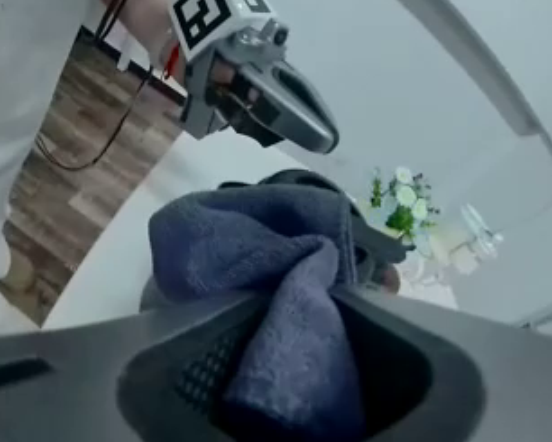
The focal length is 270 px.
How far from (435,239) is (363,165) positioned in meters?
1.244

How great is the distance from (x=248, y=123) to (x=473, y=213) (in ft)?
2.080

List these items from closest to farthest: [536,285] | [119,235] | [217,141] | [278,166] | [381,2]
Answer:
[119,235]
[217,141]
[278,166]
[381,2]
[536,285]

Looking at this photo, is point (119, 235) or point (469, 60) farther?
point (469, 60)

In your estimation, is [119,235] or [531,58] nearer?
[119,235]

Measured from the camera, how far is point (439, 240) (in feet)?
2.019

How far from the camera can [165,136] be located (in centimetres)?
150.2

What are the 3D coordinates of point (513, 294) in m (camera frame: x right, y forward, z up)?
(1.690, 1.620, -0.637)

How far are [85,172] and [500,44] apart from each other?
215.9cm

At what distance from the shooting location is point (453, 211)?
6.263ft

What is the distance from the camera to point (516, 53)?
0.943 meters

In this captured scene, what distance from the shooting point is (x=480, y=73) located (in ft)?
3.832

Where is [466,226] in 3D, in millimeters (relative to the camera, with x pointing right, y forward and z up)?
(466, 595, -33)

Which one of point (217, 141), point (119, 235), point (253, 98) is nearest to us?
point (253, 98)

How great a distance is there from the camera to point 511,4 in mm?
782

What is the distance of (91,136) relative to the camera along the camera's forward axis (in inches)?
47.63

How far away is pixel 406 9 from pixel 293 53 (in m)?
0.667

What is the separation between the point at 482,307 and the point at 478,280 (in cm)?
23.2

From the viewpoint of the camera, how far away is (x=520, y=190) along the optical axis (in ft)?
5.393

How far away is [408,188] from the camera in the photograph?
1.472ft

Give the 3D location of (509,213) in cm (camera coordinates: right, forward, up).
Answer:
(190.1, 182.2, -3.7)

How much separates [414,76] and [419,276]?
50.65 inches

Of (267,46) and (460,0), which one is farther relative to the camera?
(460,0)
